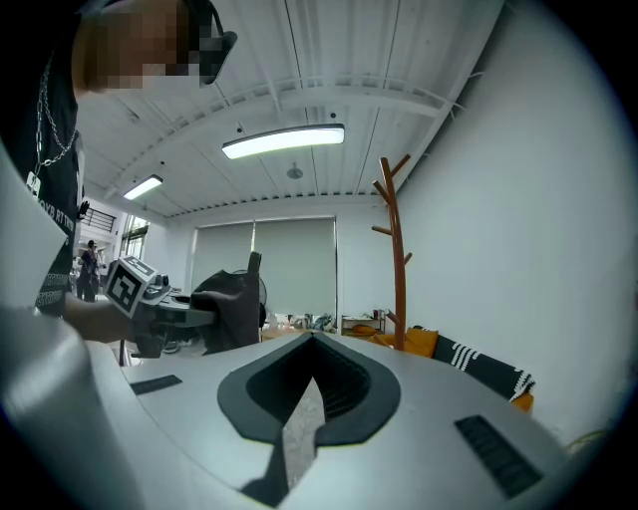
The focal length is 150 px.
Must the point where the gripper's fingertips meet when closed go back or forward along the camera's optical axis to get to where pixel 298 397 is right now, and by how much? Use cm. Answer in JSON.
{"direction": "back", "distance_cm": 3.1}

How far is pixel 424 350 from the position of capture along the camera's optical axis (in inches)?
50.60

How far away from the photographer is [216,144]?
1441mm

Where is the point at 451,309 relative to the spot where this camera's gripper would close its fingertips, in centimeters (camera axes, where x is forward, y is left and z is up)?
(107.7, -135.4, -47.0)

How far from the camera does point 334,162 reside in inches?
76.96

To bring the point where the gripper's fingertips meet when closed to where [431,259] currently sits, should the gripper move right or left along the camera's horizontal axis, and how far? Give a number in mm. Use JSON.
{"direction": "right", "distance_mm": 1386}

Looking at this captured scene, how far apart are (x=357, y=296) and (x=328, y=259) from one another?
0.861 metres

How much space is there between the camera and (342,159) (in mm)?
1890

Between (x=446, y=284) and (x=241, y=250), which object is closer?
(x=446, y=284)

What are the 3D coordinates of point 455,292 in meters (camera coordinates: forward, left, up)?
(1.161, -1.352, -0.343)

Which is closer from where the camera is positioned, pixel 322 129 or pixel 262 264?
pixel 322 129

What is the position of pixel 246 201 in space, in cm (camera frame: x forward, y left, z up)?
(297.1, 151.3, 119.9)

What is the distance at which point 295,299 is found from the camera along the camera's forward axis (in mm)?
2799

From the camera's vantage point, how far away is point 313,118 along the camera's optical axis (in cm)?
125.4

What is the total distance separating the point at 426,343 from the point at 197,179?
4014 mm

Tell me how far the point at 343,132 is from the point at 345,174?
1146 mm

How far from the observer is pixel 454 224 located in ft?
3.907

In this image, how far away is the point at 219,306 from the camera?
0.210 metres

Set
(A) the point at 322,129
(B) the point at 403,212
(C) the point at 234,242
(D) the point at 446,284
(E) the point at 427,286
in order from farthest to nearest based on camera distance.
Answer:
(C) the point at 234,242, (B) the point at 403,212, (E) the point at 427,286, (D) the point at 446,284, (A) the point at 322,129

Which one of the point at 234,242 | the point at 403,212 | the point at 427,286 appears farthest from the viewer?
the point at 234,242

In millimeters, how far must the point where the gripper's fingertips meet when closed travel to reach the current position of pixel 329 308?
2762

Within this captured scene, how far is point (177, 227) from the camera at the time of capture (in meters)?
3.136

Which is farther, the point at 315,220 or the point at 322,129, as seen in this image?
the point at 315,220

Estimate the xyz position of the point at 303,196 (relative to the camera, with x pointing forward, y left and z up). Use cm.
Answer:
(287.6, 27.2, 120.8)

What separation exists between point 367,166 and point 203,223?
370.7cm

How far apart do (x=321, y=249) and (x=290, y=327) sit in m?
1.573

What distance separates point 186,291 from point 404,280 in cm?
424.3
